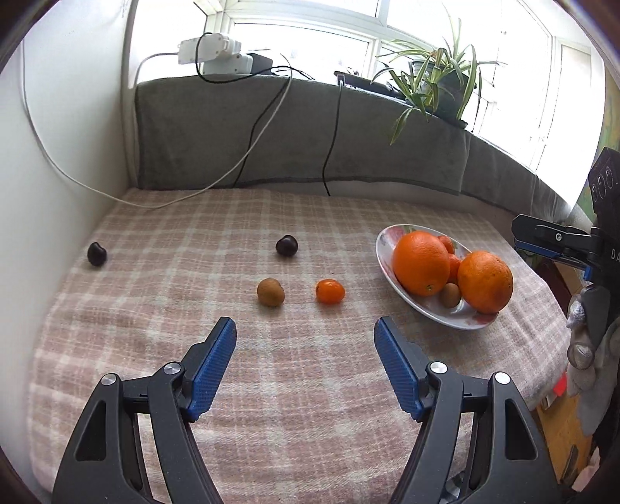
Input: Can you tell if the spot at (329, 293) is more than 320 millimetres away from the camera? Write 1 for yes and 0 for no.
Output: 0
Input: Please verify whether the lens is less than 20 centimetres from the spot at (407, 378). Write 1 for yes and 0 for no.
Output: 1
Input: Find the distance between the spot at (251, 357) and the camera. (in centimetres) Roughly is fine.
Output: 17 centimetres
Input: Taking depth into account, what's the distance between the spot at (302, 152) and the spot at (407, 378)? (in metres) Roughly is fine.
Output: 0.38 metres
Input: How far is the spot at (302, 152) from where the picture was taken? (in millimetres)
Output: 375 millimetres
